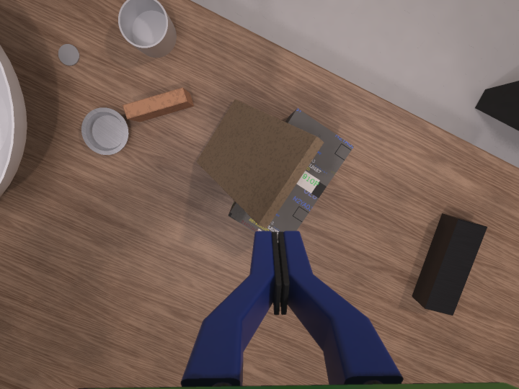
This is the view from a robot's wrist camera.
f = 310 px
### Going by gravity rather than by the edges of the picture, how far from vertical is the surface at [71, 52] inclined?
90 degrees

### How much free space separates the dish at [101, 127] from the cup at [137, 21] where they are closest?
0.069 m

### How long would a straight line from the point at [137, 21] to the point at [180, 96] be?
0.098 m

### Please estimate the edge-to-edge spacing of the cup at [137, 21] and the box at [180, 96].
0.044 m

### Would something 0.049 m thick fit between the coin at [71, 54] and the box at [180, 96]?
yes

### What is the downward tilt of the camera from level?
81 degrees

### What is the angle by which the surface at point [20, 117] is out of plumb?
16 degrees

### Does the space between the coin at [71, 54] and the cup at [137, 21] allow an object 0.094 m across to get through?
no

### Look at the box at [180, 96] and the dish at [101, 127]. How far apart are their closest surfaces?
0.011 m

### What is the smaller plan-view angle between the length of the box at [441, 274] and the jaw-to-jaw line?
75 degrees

